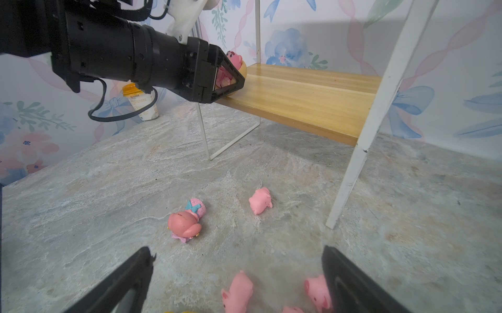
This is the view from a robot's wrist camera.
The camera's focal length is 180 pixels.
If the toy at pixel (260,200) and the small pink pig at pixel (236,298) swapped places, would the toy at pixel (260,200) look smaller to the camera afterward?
No.
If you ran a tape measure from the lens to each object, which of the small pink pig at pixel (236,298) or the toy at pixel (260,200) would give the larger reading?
The toy.
